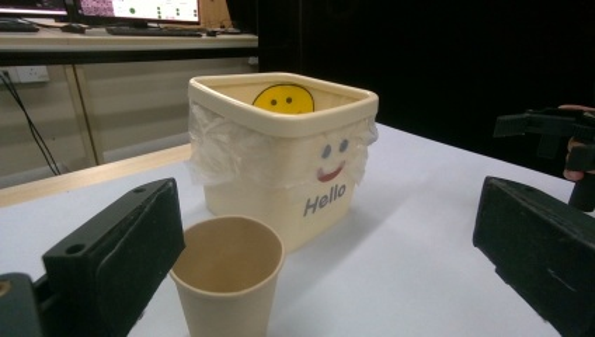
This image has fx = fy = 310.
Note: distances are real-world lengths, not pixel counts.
Say how far point 138,63 is from point 101,41.
My estimate is 7.9 inches.

Based on this photo, what's the distance between point 218,146 and point 302,209?
Around 3.9 inches, point to point.

How far off is point 323,250 from whoever took this picture?
The camera is 12.6 inches from point 323,250.

Is it point 138,63 or point 302,209 that's closer to the camera?
I'd say point 302,209.

need distance point 410,143 to point 162,24
Somewhere around 62.8 inches.

